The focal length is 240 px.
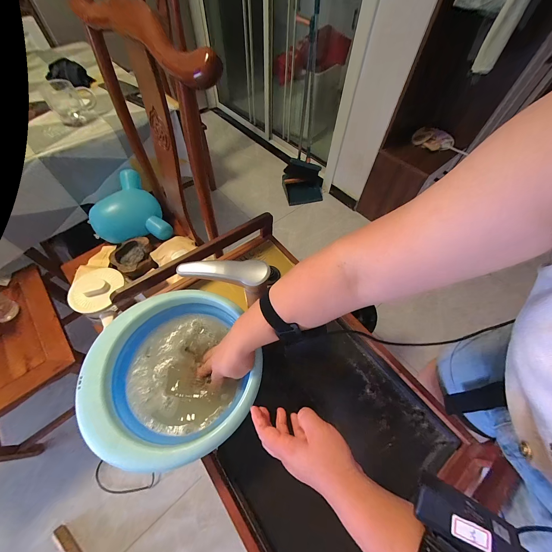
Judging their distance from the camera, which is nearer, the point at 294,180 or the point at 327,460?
the point at 327,460

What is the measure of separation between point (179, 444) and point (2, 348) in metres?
0.751

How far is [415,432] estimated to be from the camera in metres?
0.471

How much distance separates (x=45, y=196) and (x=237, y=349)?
883 millimetres

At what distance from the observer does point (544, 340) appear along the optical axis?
0.199m

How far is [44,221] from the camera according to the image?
2.710 ft

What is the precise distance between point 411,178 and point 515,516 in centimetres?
132.6

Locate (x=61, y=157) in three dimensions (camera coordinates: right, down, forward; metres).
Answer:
(-0.649, -0.357, 0.738)

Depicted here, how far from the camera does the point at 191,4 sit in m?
1.850

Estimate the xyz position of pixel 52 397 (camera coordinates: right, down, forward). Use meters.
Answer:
(-0.942, 0.514, 1.032)

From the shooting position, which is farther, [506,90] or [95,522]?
[506,90]

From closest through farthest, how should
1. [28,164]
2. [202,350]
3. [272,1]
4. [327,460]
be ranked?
[327,460] → [202,350] → [28,164] → [272,1]

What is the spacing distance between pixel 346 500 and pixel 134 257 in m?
0.863

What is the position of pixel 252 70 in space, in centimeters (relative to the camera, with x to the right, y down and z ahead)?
(-19.8, -173.3, 206.1)

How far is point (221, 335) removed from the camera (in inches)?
19.32

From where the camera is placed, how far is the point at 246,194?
1.688 meters

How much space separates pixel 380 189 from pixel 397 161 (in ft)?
0.715

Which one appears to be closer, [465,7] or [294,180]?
[465,7]

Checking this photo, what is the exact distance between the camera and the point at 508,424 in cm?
31.5

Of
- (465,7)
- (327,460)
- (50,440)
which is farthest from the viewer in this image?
(50,440)

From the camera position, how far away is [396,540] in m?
0.209

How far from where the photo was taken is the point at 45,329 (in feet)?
2.410

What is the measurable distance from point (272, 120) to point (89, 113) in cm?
164.4
